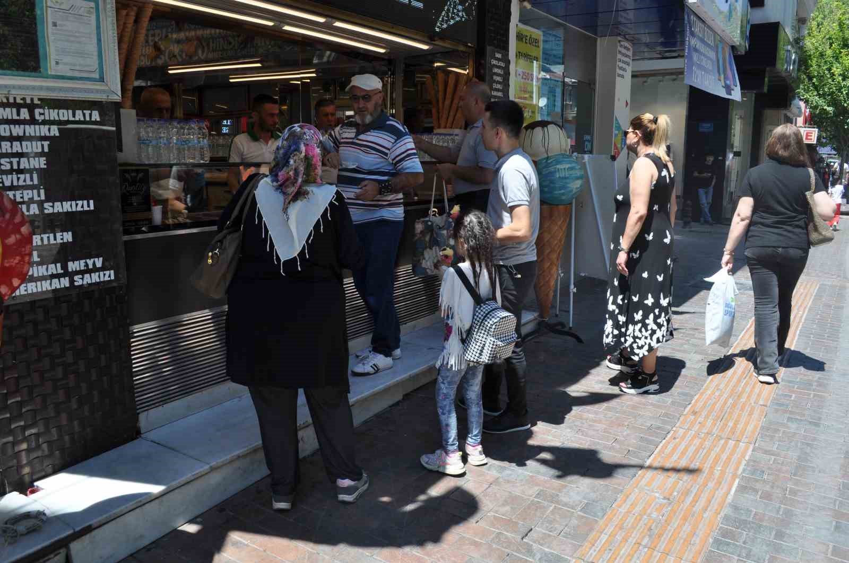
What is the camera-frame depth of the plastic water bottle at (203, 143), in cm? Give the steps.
Edge pixels: (201, 119), (204, 162)
Real span parallel to the image plane ≈ 28.8 cm
Span in pixels = √((204 - 201)² + (162 - 119)²) = 43 px
Focal length ≈ 680 px
Depth = focal length · real span / span in pixels = 680 · 28.8 / 43 = 455.4 cm
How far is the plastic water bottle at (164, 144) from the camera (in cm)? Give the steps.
Edge pixels: (164, 119), (165, 163)
Real span parallel to the image plane ≈ 27.0 cm
Span in pixels = √((165 - 164)² + (163 - 119)²) = 44 px
Depth = focal length · real span / span in pixels = 680 · 27.0 / 44 = 417.3 cm
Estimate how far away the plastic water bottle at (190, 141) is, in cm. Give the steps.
Edge pixels: (191, 119), (192, 162)
Real span parallel to the image plane ≈ 28.1 cm
Span in pixels = √((192 - 191)² + (162 - 119)²) = 43 px
Depth = focal length · real span / span in pixels = 680 · 28.1 / 43 = 444.4 cm
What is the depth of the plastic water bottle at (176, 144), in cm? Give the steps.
Edge pixels: (178, 119), (174, 163)
Real span parallel to the image plane ≈ 28.2 cm
Span in pixels = √((178 - 174)² + (163 - 119)²) = 44 px
Depth = focal length · real span / span in pixels = 680 · 28.2 / 44 = 435.8 cm
